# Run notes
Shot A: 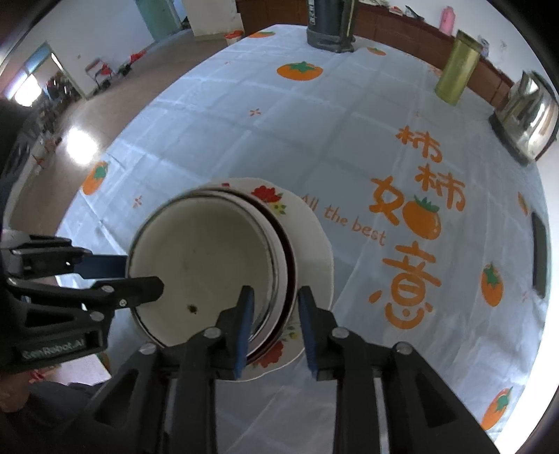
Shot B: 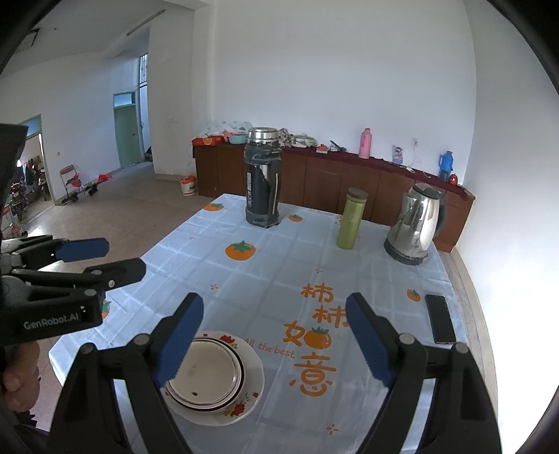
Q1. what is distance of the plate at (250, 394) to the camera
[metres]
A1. Roughly 0.268 m

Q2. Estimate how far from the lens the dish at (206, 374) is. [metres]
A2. Roughly 0.281 m

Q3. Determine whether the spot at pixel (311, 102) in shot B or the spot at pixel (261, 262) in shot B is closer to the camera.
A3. The spot at pixel (261, 262) in shot B

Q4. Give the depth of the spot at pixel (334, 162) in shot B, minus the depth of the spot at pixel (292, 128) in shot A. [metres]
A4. 1.871 m

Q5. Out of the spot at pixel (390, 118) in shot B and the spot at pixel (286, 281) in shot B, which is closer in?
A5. The spot at pixel (286, 281) in shot B

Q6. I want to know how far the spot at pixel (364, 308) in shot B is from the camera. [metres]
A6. Roughly 0.103 m

